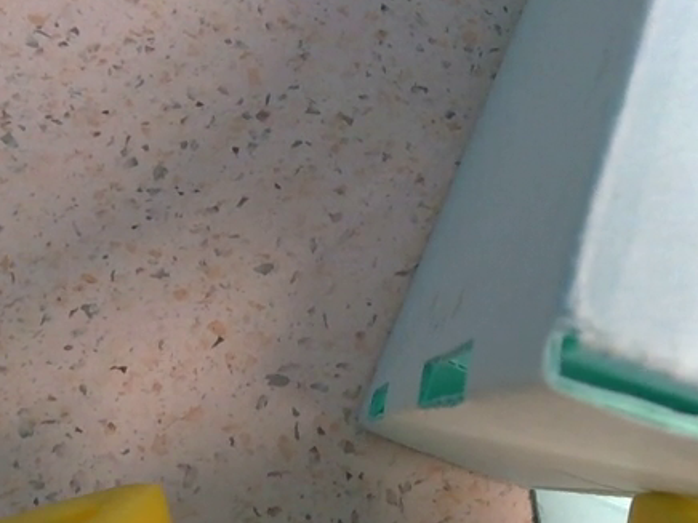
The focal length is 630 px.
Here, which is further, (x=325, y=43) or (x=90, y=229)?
(x=325, y=43)

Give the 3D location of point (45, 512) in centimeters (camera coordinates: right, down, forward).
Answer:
(-3.9, 3.3, 8.1)

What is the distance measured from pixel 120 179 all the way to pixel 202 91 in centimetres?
3.1

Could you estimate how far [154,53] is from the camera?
0.540ft

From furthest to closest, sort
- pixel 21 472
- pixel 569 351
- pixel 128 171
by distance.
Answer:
1. pixel 128 171
2. pixel 21 472
3. pixel 569 351

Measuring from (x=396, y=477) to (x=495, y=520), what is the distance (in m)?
0.02

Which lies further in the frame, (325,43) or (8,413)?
(325,43)

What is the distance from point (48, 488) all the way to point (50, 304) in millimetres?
39

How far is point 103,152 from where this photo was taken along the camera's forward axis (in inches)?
6.09

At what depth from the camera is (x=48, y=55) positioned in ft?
0.53

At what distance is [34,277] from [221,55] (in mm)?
72

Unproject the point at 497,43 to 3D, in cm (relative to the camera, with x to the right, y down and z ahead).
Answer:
(4.1, -6.0, 17.4)

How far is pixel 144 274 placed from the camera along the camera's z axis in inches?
5.73

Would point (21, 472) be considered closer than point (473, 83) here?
Yes

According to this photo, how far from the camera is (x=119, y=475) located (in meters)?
0.13

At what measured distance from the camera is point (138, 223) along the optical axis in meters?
0.15

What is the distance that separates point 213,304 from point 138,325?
0.67 inches

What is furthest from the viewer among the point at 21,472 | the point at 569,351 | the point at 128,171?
the point at 128,171

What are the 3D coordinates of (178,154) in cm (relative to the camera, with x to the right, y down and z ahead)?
(-4.1, -2.6, 15.6)

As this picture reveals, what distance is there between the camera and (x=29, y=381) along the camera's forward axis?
0.14 metres

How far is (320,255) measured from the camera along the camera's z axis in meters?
0.15

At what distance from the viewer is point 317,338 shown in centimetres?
14.3

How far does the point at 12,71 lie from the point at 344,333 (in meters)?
0.10
